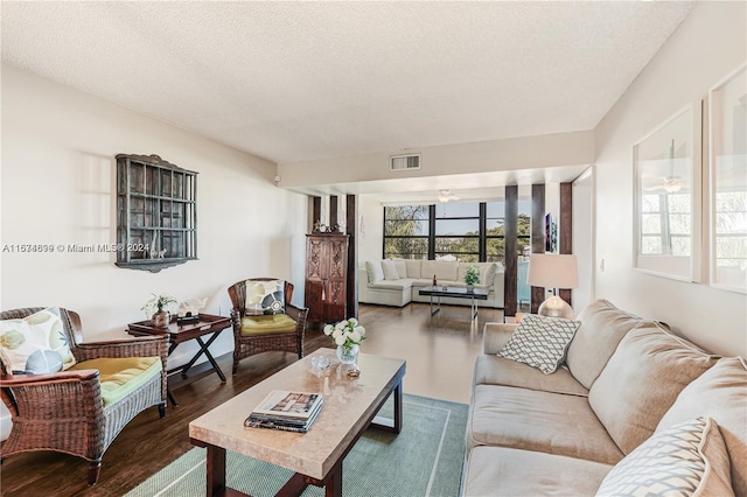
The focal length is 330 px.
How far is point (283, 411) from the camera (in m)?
1.531
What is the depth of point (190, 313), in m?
3.148
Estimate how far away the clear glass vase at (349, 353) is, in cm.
216.2
